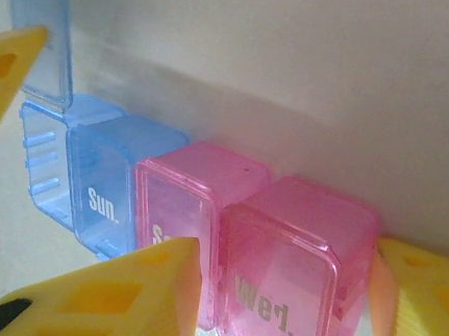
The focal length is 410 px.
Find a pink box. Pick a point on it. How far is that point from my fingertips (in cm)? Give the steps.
Where the fingertips would meet: pixel (286, 257), depth ≈ 9.4 cm
Pink box: pixel (297, 243), depth ≈ 7.5 cm
Ahead = object depth − fingertip depth = 7.5 − 9.4 = -1.9 cm
Right of the fingertips ≈ 0.2 cm
Down from the fingertips ≈ -0.9 cm
Distance = √(ahead² + right² + down²) = √((-1.9)² + 0.2² + (-0.9)²) = 2.1 cm
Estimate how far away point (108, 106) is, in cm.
13.2
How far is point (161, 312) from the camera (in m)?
0.07
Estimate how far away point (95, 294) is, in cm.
7.1
